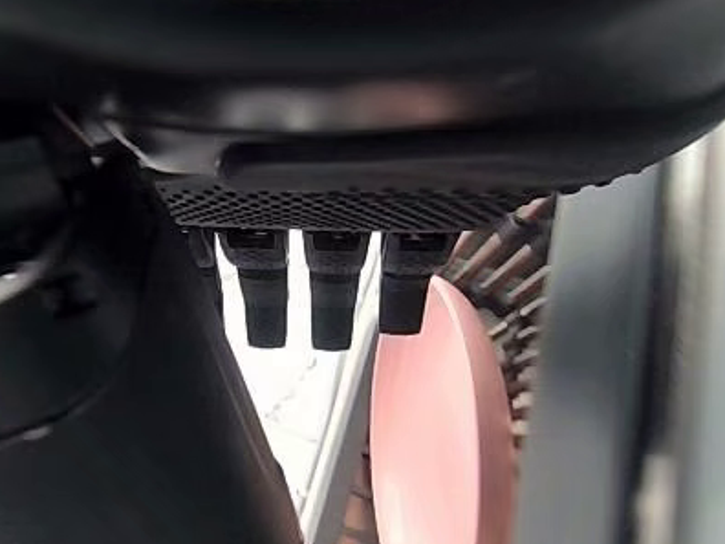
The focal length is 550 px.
**i need the depth for pixel x=486, y=425
(Unit: mm) Return JSON.**
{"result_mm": 226}

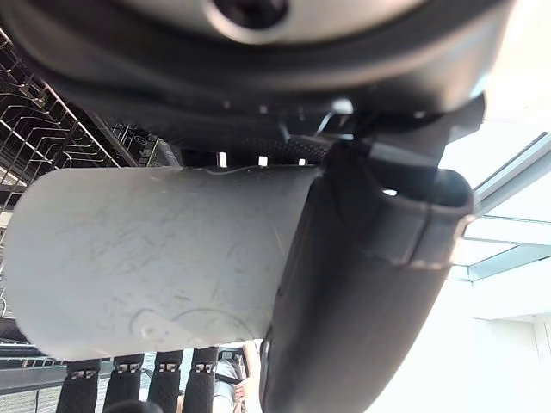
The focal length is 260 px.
**i need the depth for pixel x=180, y=197
(Unit: mm) Return JSON.**
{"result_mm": 89}

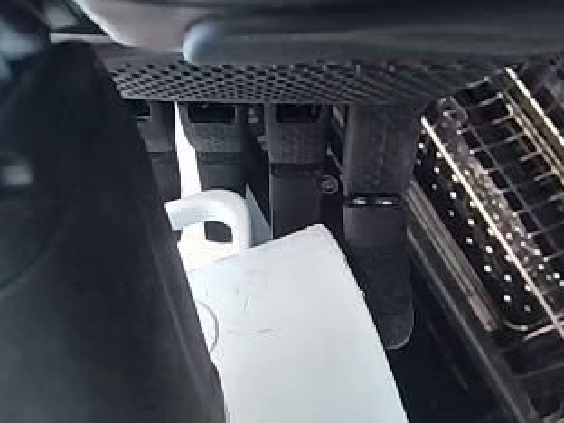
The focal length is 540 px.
**i need the depth for pixel x=425, y=85
(Unit: mm) Return JSON.**
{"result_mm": 86}

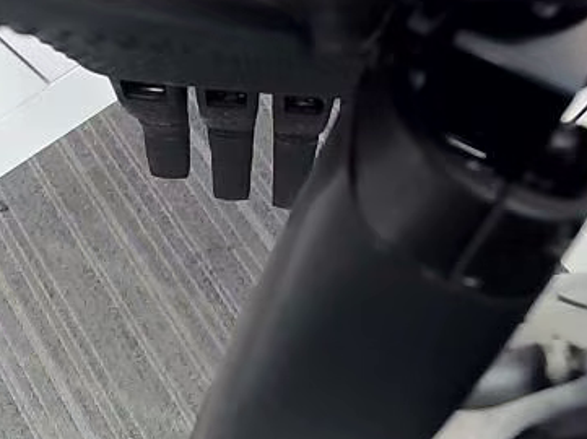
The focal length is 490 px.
**i need the depth for pixel x=267, y=226
(Unit: mm) Return JSON.**
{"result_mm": 577}

